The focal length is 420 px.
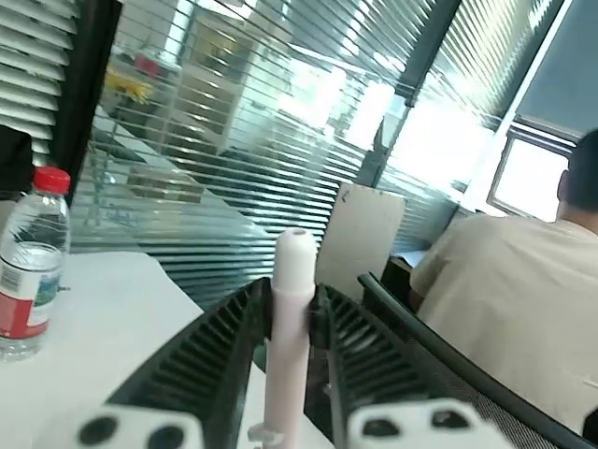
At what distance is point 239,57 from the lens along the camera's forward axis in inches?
31.94

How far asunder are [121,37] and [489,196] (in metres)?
1.640

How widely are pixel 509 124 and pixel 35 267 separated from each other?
1.856m

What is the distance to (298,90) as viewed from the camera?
95.0 centimetres

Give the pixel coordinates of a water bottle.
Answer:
[29,271]

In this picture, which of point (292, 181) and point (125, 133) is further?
point (292, 181)

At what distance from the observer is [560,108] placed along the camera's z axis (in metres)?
1.660

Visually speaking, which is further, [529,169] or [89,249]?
[529,169]

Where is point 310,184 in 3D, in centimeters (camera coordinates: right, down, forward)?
(4.5, -8.6, 110.5)

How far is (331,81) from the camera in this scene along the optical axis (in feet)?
3.327

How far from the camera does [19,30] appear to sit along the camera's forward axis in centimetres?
53.5

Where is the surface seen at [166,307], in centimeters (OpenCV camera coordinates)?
(-20.3, 14.3, 68.3)

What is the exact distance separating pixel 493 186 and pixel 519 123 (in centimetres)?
27.5

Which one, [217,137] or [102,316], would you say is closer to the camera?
[102,316]

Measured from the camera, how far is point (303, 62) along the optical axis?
3.041ft

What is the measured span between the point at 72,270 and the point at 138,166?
0.205 m

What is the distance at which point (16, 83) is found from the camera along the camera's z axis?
1.819ft

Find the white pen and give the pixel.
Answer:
[292,280]

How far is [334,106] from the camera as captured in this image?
1056 millimetres
